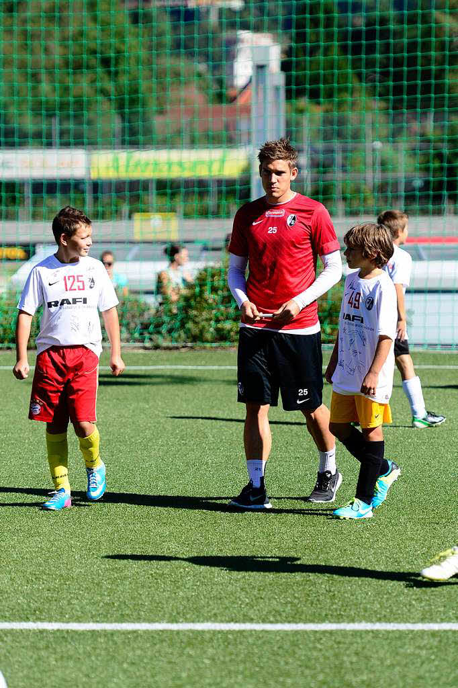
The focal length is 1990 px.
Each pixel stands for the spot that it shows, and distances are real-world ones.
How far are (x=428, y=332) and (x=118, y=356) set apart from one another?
1730 cm

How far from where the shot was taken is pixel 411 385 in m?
16.4

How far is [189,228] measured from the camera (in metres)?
49.2

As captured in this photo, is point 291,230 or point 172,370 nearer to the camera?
point 291,230

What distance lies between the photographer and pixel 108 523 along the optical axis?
10625 mm

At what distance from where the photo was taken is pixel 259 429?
11234mm

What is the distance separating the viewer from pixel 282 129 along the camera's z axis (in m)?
29.9

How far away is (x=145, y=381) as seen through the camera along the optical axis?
866 inches

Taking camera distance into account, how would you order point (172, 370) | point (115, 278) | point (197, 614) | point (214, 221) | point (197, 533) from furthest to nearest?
1. point (214, 221)
2. point (115, 278)
3. point (172, 370)
4. point (197, 533)
5. point (197, 614)

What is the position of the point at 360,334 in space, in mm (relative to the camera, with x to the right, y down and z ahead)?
(678, -47, 10250)

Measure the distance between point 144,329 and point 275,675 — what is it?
887 inches

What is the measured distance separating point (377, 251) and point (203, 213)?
59.1 meters

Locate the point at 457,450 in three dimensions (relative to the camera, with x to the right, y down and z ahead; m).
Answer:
(1.67, 0.78, 14.48)

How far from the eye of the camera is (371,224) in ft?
33.3

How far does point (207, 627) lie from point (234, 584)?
3.42 feet

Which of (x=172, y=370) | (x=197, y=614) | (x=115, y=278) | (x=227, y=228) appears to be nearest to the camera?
(x=197, y=614)

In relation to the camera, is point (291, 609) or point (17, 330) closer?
point (291, 609)

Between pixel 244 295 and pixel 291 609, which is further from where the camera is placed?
pixel 244 295

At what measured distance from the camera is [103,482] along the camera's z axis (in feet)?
38.0

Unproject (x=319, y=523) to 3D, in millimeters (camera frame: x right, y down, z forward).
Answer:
(482, 952, 10516)

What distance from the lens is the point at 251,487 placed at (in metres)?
11.2

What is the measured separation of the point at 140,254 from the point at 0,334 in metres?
11.1

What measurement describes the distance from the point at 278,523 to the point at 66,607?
9.17 feet
